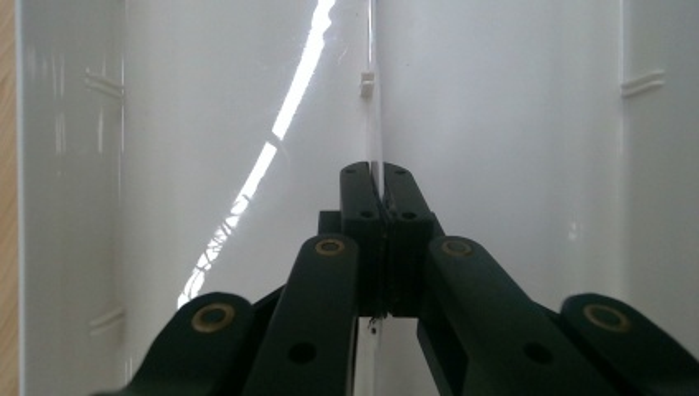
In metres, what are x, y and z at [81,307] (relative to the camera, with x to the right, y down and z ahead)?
(-0.119, 0.049, 0.158)

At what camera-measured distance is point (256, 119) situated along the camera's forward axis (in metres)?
0.18

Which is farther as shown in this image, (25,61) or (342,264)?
(25,61)

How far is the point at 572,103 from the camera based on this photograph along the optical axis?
0.17 metres

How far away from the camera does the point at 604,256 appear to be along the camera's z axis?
17.3 centimetres

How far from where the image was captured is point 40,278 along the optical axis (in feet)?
0.42

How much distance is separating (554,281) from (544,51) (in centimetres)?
11.2

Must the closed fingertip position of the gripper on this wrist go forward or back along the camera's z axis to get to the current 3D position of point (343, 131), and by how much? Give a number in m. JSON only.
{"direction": "forward", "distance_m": 0.065}

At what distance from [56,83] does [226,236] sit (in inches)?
3.69

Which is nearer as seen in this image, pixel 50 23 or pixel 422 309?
pixel 422 309

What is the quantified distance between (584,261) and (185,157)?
0.20 meters

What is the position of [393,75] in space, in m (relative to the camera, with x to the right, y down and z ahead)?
(0.022, -0.060, 0.175)

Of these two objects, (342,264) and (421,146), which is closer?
(342,264)

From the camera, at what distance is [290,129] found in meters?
0.18

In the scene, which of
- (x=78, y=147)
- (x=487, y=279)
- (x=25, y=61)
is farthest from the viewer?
(x=78, y=147)

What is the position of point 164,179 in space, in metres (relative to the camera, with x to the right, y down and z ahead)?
(-0.094, -0.009, 0.182)

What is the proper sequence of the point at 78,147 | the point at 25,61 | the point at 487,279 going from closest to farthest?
the point at 487,279 → the point at 25,61 → the point at 78,147

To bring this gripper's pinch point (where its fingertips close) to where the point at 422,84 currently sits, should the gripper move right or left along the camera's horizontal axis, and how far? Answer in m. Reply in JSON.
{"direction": "right", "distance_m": 0.026}

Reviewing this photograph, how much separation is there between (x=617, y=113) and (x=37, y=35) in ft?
0.81

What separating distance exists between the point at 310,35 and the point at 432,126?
76 millimetres

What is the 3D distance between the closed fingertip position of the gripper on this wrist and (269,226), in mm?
84

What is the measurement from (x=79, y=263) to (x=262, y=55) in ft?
0.42

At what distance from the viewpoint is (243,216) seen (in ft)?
0.59

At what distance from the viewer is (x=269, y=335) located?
0.06 metres

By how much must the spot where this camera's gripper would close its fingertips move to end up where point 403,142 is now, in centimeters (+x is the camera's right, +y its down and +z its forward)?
(1.6, -3.3, 6.3)

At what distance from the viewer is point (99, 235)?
0.17m

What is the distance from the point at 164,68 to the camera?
0.596ft
